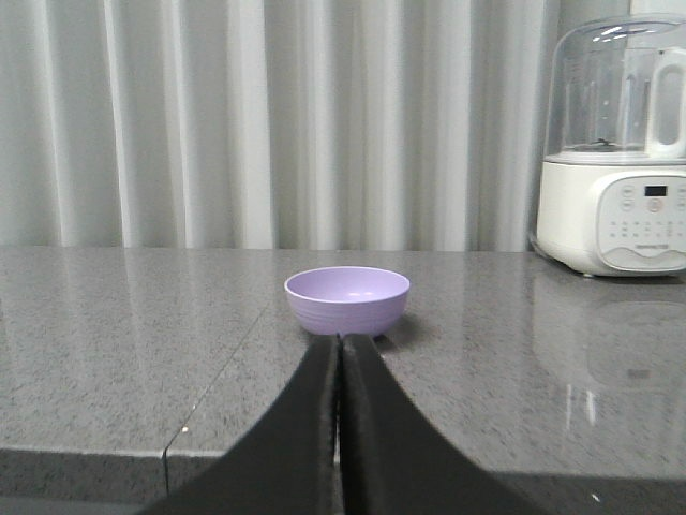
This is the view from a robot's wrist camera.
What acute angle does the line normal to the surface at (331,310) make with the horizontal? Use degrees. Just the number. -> 13
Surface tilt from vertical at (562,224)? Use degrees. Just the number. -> 1
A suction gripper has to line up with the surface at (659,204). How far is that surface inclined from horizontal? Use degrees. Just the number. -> 88
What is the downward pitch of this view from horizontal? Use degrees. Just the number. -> 14
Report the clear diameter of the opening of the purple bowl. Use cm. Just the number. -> 12.7
